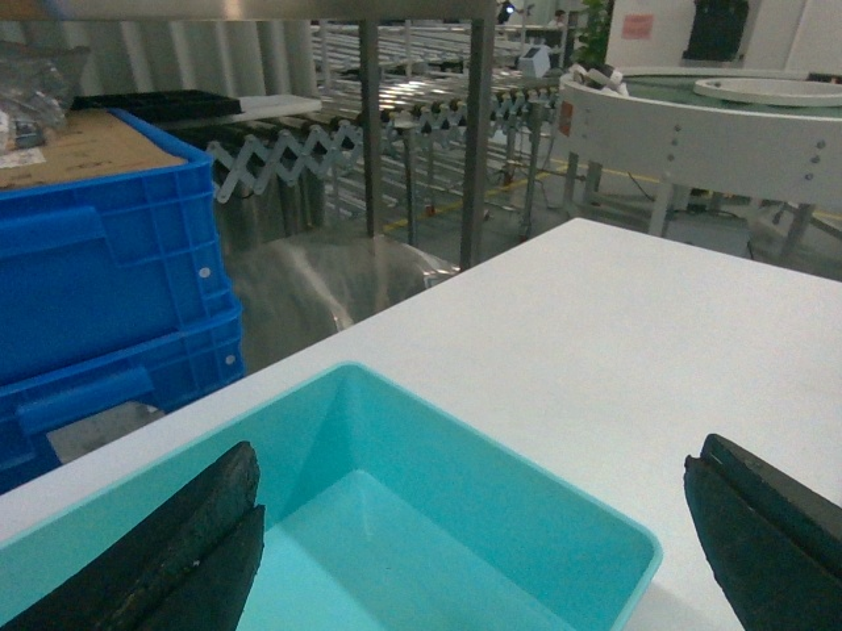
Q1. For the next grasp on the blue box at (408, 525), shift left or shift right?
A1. left

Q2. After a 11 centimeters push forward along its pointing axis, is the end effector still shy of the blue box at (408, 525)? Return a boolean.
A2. true

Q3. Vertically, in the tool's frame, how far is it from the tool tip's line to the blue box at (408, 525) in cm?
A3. down by 24.4 centimeters

